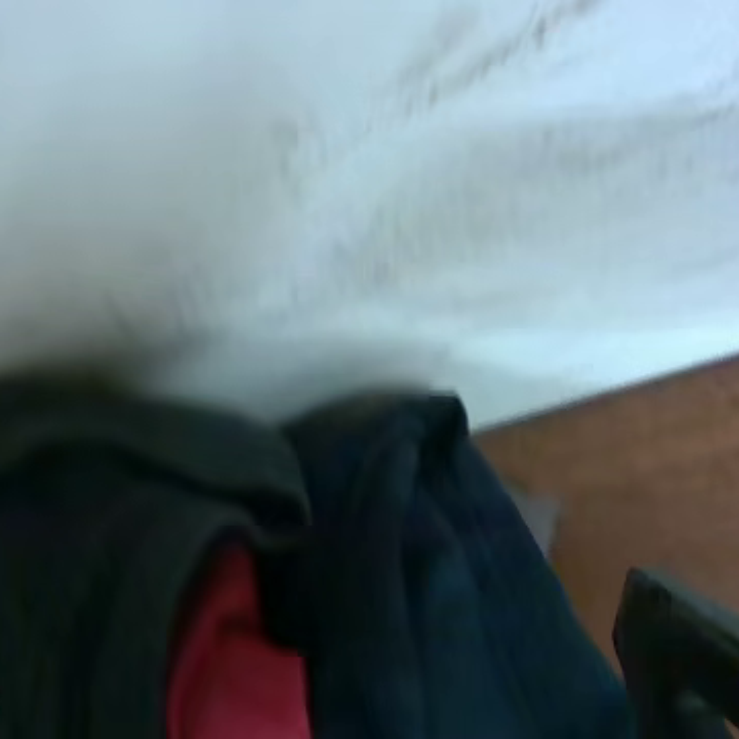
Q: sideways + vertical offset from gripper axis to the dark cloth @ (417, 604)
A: 3.2 cm to the right, 6.0 cm down.
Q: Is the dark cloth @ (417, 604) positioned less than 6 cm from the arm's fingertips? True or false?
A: False.
